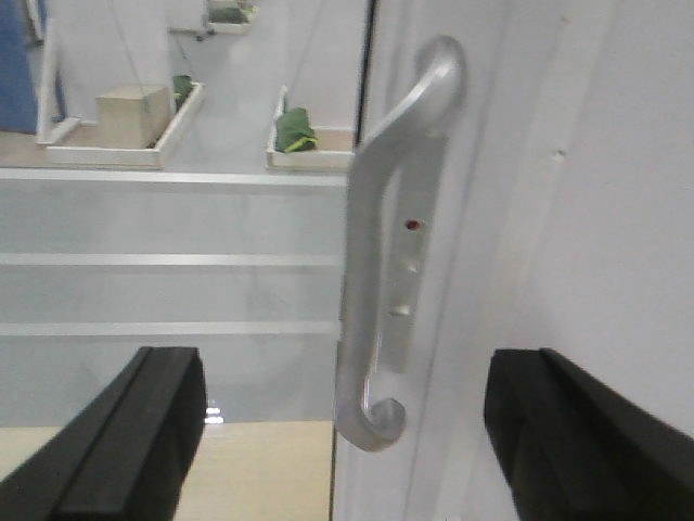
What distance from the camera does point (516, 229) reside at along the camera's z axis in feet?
1.246

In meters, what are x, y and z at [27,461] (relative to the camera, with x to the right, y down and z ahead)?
(-0.048, 0.033, 0.080)

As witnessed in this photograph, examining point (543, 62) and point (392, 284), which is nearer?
point (543, 62)

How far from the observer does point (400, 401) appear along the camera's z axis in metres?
0.451

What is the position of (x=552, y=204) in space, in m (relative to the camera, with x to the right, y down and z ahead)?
(0.137, -0.026, 0.368)

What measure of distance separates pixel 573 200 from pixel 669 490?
11.12 inches

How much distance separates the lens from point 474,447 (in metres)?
0.506

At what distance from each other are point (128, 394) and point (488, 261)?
324 millimetres

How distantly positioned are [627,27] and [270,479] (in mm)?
1183

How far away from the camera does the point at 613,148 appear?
29.8 centimetres

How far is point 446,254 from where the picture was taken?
38.6 cm

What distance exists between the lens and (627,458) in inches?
3.19

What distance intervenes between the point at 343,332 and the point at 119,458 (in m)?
0.275

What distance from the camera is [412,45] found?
1.020 ft

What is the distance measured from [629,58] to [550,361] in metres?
0.238

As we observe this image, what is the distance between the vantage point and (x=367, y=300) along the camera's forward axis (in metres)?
0.346

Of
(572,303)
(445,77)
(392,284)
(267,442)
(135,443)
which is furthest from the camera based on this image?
(267,442)

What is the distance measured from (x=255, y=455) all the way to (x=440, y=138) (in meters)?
1.129

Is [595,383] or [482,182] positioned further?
[482,182]

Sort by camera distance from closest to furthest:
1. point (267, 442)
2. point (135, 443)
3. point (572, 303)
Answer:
point (135, 443)
point (572, 303)
point (267, 442)

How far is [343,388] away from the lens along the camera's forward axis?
380 mm

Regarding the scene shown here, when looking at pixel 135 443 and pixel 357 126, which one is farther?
pixel 357 126

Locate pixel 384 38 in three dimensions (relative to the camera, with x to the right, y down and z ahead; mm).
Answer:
(20, -119, 314)
